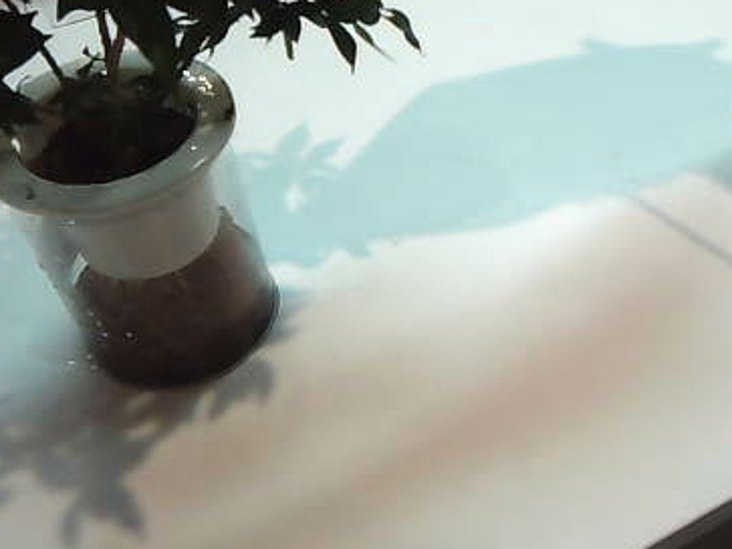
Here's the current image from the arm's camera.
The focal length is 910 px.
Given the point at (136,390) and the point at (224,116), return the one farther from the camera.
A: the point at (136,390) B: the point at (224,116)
A
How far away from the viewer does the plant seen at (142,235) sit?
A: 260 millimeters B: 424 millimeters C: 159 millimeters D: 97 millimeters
B
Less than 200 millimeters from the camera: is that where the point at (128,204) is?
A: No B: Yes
A
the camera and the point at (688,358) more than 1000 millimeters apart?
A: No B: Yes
A
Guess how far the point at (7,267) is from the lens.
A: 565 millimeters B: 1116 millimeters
A
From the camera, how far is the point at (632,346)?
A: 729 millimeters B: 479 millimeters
B
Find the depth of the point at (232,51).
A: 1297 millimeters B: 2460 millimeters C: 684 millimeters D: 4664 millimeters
C
